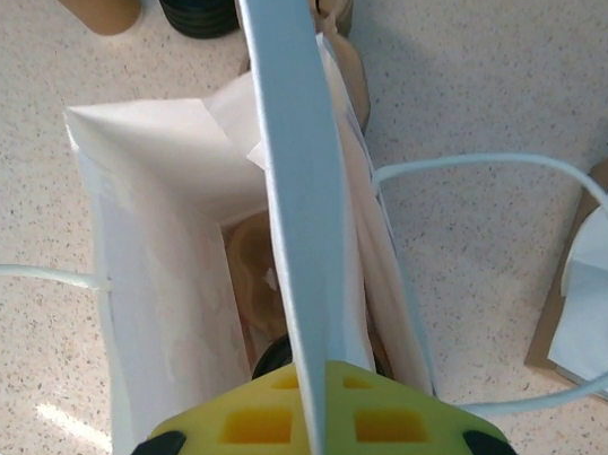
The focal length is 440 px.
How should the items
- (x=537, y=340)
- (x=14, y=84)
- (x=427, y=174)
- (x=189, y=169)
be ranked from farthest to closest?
(x=14, y=84)
(x=427, y=174)
(x=537, y=340)
(x=189, y=169)

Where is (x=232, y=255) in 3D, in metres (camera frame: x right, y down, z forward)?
(-0.061, 0.024, 0.379)

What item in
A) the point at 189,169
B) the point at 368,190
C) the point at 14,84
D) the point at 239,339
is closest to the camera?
the point at 368,190

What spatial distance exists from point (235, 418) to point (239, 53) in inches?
18.24

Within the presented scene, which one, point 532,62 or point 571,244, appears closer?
point 571,244

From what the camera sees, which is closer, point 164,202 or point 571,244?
point 164,202

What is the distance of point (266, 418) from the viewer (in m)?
0.072

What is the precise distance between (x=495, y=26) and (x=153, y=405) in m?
0.480

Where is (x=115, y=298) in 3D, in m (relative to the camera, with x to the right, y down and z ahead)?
(-0.070, 0.027, 0.167)

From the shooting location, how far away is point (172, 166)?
22.8 centimetres

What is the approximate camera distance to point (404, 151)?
436 mm

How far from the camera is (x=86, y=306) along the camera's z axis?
0.426 m

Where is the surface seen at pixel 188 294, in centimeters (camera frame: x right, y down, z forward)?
(-6.5, 3.7, 25.2)

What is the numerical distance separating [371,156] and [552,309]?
214mm

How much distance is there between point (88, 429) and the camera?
15.76 inches

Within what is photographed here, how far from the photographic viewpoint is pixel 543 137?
427 mm

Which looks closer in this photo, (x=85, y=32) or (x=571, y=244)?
(x=571, y=244)

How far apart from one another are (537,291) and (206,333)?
0.983ft

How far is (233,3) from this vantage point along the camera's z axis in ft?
1.437

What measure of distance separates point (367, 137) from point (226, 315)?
228 mm

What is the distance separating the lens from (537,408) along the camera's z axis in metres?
0.373

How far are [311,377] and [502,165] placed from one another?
411mm

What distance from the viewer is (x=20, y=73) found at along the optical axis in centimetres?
49.2
